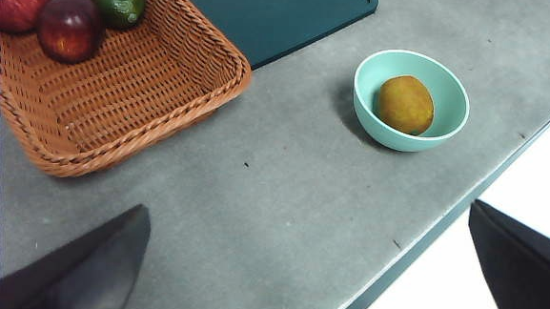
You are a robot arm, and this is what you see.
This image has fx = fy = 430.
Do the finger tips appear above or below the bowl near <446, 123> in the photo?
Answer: below
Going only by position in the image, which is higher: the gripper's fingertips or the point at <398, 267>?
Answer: the gripper's fingertips
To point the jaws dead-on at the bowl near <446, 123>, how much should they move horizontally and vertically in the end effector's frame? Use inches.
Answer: right by 5.6, down by 4.1
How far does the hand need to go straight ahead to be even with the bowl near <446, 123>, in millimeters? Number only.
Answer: 320
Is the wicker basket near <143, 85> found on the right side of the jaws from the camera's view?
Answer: no
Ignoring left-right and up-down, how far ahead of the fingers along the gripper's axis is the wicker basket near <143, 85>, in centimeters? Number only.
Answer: 32.2
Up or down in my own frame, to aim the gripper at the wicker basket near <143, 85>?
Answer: down
